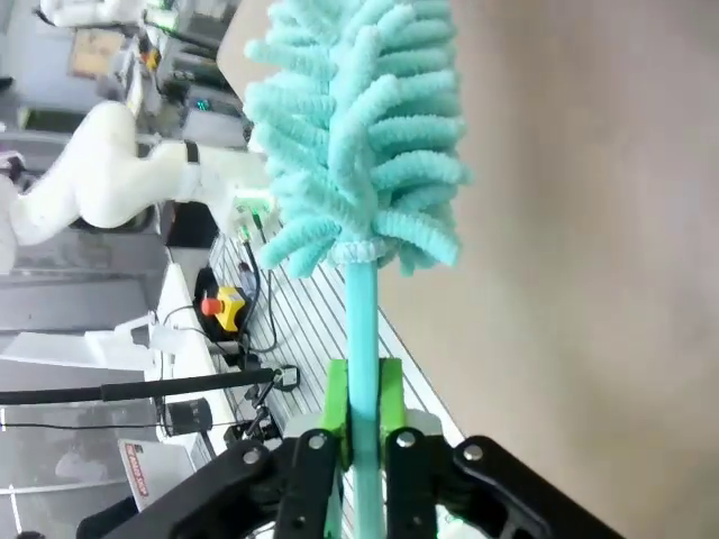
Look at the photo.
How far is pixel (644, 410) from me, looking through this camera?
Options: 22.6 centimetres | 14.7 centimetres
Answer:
22.6 centimetres
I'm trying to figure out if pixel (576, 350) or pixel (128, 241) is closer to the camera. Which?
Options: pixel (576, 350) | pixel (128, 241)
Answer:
pixel (576, 350)
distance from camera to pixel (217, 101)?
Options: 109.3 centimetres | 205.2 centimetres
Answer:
205.2 centimetres
